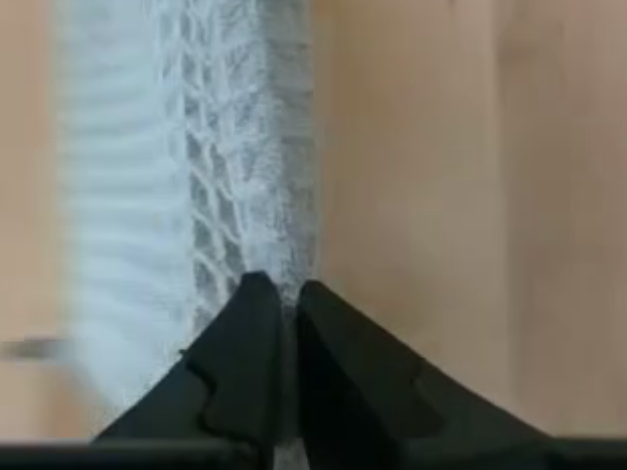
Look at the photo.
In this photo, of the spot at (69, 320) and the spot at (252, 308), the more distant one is the spot at (69, 320).
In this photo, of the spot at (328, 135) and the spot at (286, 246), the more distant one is the spot at (328, 135).
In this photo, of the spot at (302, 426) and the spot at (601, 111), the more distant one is the spot at (601, 111).
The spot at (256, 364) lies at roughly 7.4cm from the camera.
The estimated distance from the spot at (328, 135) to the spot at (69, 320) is 9.7cm.
